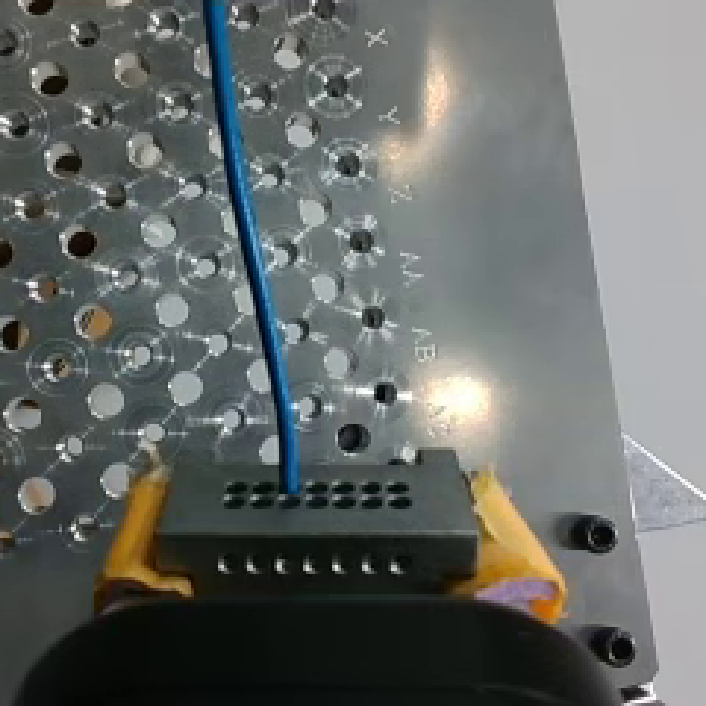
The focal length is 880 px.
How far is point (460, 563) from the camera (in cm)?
11.2
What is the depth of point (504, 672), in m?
0.076
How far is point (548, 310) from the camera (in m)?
0.234
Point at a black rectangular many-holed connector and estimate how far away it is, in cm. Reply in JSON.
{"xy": [375, 533], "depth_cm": 11.1}
